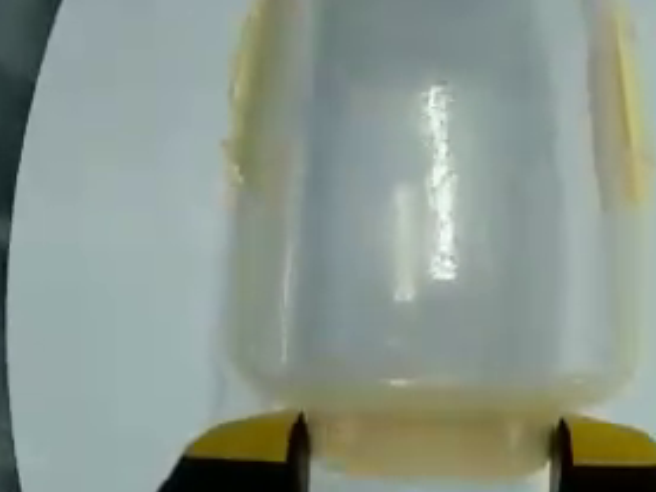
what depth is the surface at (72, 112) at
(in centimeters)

26.0

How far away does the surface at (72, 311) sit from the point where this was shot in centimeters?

23.9

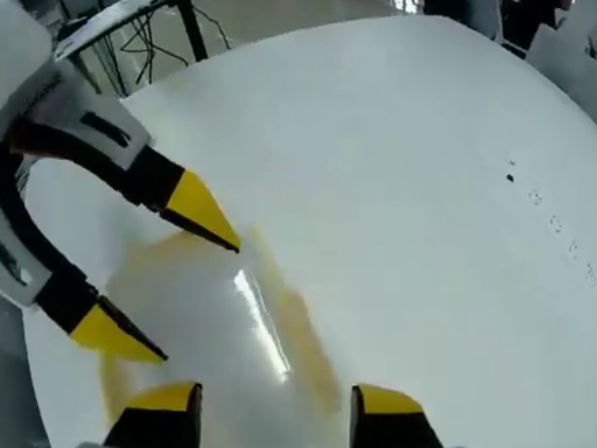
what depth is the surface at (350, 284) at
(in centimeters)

22.3

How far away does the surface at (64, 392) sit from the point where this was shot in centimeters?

16.9

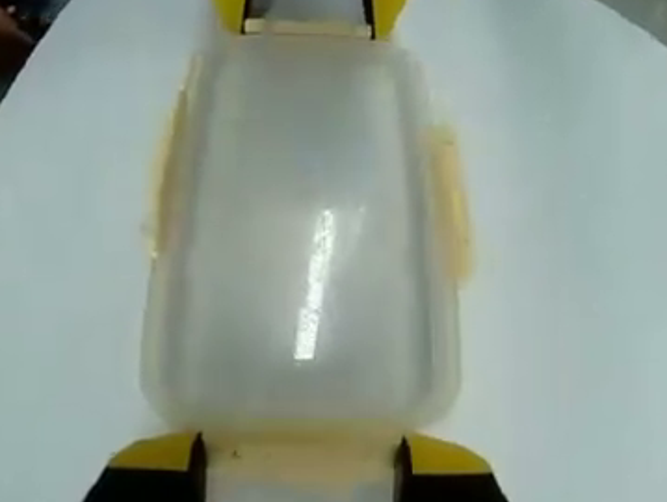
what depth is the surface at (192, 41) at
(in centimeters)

18.5

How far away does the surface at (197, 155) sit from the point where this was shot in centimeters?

13.8

